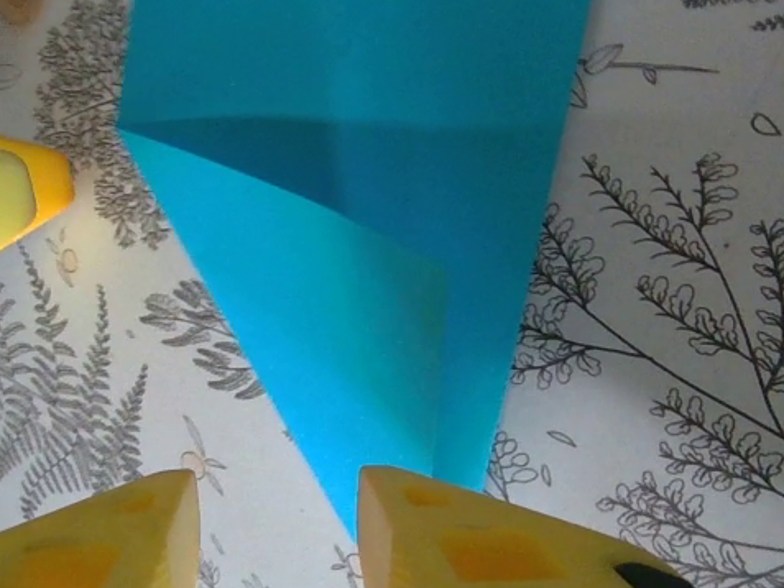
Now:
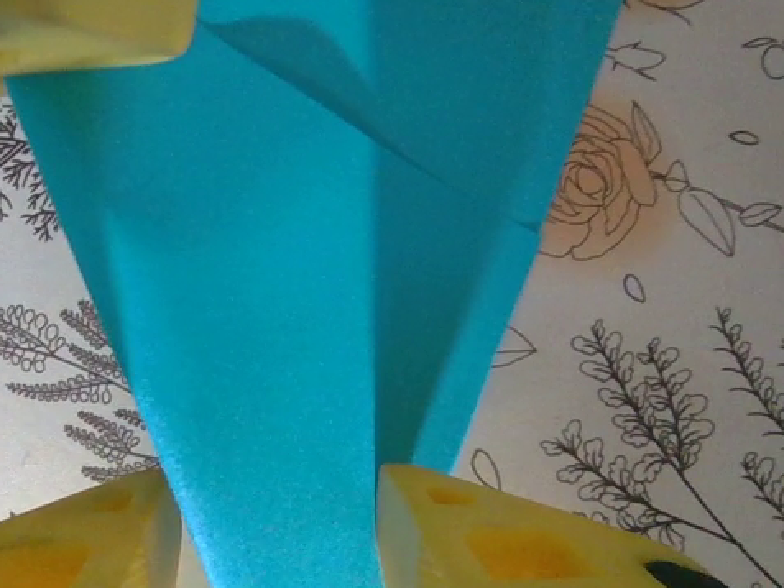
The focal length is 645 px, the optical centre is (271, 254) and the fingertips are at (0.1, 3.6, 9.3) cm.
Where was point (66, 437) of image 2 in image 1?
[195, 366]
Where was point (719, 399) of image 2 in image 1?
[603, 237]
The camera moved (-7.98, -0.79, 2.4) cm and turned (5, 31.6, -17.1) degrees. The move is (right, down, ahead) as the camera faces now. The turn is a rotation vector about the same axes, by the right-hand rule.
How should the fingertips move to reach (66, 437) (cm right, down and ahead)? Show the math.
Match in image 1: (195, 366)
Lens distortion: small
Corrected for the turn = (195, 366) rotated by (-5, -31.6, 17.1) degrees = (-294, 366)
Shift in x = -294 - 66 = -360 px
Pixels from centre = -294 - 271 = -565 px
Depth = (focal length · move right - pixels from centre · move ahead) / shift = (645 · (-7.98) - (-565) · 2.4) / (-360) = (-5147.1 - (-1356)) / (-360) = -3791.1 / (-360) = 10.5 cm
Right of the camera = (x - centre x) · depth / focal length = (66 - 271) · 10.5 / 645 = -3.3 cm
Down from the camera = (y - centre y) · depth / focal length = (437 - 254) · 10.5 / 645 = 3.0 cm
From the fingertips = (right, down, depth) - fingertips = (-3.3, 3.0, 10.5) - (0.1, 3.6, 9.3) = (-3.4, -0.6, 1.2) cm
Is that point where the fingertips would close? maybe
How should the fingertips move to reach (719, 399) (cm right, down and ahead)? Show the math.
Match in image 1: (603, 237)
Lens distortion: small
Corrected for the turn = (603, 237) rotated by (-5, -31.6, 17.1) degrees = (210, 331)
Shift in x = 210 - 719 = -509 px
Pixels from centre = 210 - 271 = -61 px
Depth = (focal length · move right - pixels from centre · move ahead) / shift = (645 · (-7.98) - (-61) · 2.4) / (-509) = (-5147.1 - (-146.4)) / (-509) = -5000.7 / (-509) = 9.8 cm
Right of the camera = (x - centre x) · depth / focal length = (719 - 271) · 9.8 / 645 = 6.8 cm
Down from the camera = (y - centre y) · depth / focal length = (399 - 254) · 9.8 / 645 = 2.2 cm
From the fingertips = (right, down, depth) - fingertips = (6.8, 2.2, 9.8) - (0.1, 3.6, 9.3) = (6.7, -1.4, 0.5) cm
Is that point where the fingertips would close? no
